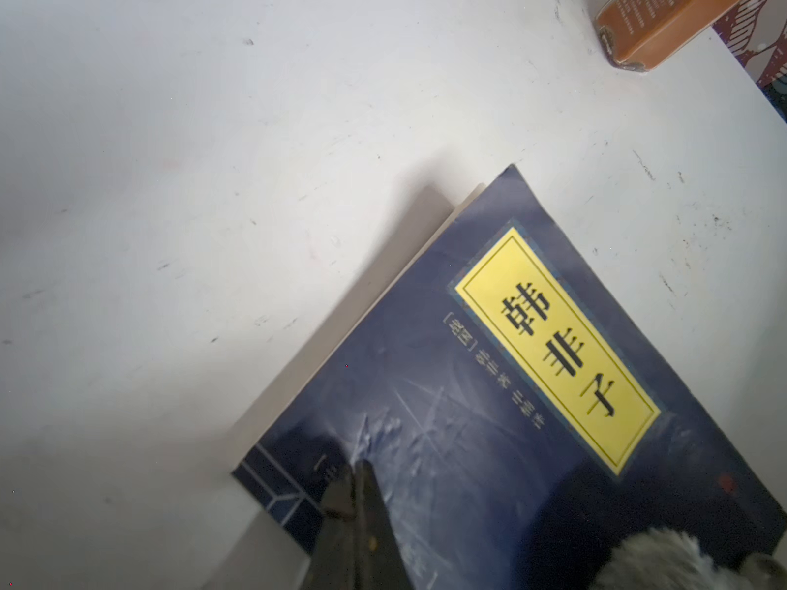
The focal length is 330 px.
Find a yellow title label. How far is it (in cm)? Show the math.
Location: (511, 289)
Edges: (482, 257), (640, 439)
Span in the image = sqrt((640 - 482)^2 + (439 - 257)^2) = 241 px
Physical span: about 9.2 cm
Depth = focal length * physical span / span in the image = 330 * 9.2 / 241 = 12.6 cm
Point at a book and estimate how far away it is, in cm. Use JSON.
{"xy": [537, 439], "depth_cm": 11.6}
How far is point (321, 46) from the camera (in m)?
0.14
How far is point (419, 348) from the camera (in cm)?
11.1
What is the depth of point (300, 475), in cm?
9.4
